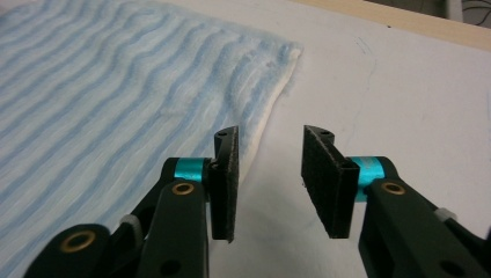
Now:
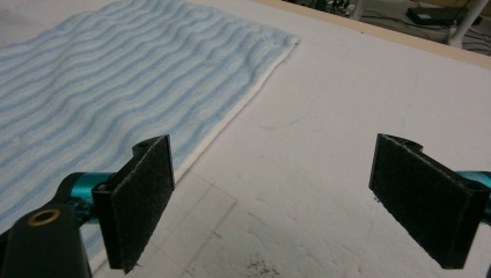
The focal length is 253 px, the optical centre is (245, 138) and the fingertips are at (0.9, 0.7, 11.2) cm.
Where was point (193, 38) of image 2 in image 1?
[141, 65]
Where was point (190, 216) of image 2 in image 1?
out of view
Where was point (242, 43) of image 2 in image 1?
[217, 65]
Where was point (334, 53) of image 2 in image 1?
[356, 69]
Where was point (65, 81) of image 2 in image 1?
out of view
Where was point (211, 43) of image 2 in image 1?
[169, 71]
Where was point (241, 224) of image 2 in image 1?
out of view
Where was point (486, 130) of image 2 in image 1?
out of view
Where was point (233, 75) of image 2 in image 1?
[211, 132]
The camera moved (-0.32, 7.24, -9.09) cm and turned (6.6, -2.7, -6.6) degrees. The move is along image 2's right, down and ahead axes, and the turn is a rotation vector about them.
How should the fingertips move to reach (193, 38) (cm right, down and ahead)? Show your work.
Same point in image 1: (141, 65)
Lens distortion: small
Without the rotation = (141, 65) rotated by (-6.6, 2.7, 6.6) degrees = (164, 86)
Parallax in y = 86 - 38 = 48 px
Pixels from centre = 86 - 138 = -52 px
Depth = (focal length · move down - pixels from centre · move ahead) / parallax = (253 · 7.24 - (-52) · (-9.09)) / 48 = (1831.72 - 472.68) / 48 = 1359.04 / 48 = 28.3 cm
Right of the camera = (x - centre x) · depth / focal length = (193 - 245) · 28.3 / 253 = -5.8 cm
Down from the camera = (y - centre y) · depth / focal length = (38 - 138) · 28.3 / 253 = -11.2 cm
From the fingertips = (right, down, depth) - fingertips = (-5.8, -11.2, 28.3) - (0.9, 0.7, 11.2) = (-6.7, -11.9, 17.1) cm
Would the fingertips close on that exact spot? no
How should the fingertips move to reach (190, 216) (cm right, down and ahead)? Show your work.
Same point in image 1: out of view, so can't triangulate
Depth ≈ 15.0 cm
Right of the camera = (x - centre x) · depth / focal length = (190 - 245) · 15.0 / 253 = -3.3 cm
Down from the camera = (y - centre y) · depth / focal length = (216 - 138) · 15.0 / 253 = 4.6 cm
From the fingertips = (right, down, depth) - fingertips = (-3.3, 4.6, 15.0) - (0.9, 0.7, 11.2) = (-4.2, 3.9, 3.8) cm
Would the fingertips close on that exact spot? no
